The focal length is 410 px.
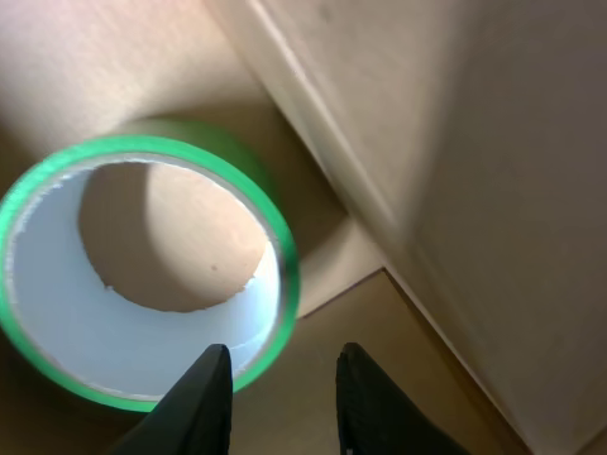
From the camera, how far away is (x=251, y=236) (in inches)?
6.61

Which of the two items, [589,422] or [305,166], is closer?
[589,422]

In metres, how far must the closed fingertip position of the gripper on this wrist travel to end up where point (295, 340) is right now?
0.080

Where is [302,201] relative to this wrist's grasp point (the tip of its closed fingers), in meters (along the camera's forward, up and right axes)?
(0.070, 0.045, 0.005)

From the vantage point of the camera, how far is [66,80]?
138 mm

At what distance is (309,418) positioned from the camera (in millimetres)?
137

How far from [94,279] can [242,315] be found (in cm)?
6.2

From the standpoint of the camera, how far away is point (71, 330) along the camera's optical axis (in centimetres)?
13.6

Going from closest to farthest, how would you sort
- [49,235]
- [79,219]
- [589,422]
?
[589,422]
[49,235]
[79,219]

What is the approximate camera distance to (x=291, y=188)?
163 millimetres

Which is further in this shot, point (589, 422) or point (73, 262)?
point (73, 262)

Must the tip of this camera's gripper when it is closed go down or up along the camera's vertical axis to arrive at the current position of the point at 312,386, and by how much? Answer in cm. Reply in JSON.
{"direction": "down", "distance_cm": 2.3}

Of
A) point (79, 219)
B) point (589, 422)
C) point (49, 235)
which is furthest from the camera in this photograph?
point (79, 219)

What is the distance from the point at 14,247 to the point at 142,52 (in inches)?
3.03

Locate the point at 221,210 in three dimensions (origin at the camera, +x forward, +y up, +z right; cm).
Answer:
(16.3, 0.7, -3.3)

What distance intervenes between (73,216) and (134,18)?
76 millimetres

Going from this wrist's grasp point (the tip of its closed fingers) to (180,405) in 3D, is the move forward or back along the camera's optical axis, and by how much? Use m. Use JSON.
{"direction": "back", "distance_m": 0.031}

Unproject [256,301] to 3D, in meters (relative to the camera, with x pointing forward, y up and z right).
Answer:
(0.163, -0.029, -0.019)

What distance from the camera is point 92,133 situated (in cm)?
14.6

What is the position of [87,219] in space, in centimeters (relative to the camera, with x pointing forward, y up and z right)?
(15.6, 0.3, -8.5)

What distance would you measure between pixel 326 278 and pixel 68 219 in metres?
0.106

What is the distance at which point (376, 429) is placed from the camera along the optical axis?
0.205 ft

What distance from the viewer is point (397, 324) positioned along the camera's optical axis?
153 millimetres

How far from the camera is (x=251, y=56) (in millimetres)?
138

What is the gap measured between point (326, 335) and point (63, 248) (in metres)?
0.106
